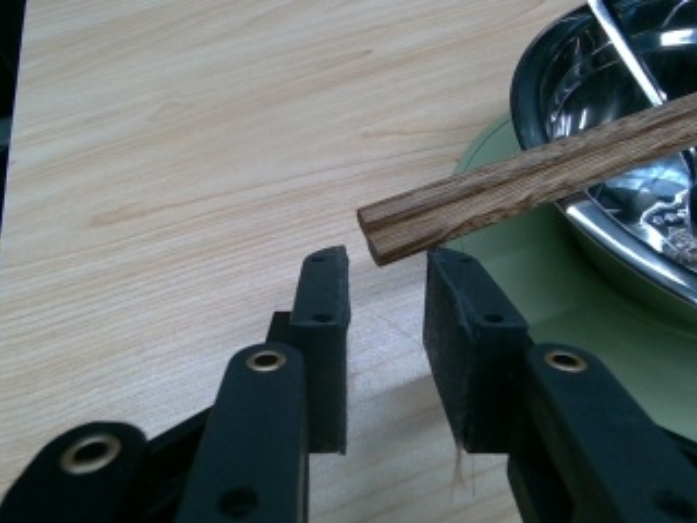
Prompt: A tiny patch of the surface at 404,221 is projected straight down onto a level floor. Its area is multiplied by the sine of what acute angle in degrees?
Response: 65

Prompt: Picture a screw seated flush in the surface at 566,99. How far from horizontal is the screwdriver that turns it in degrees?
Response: 34

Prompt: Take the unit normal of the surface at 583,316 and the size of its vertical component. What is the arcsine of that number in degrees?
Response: 88

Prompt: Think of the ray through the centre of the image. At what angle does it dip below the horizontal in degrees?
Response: 56

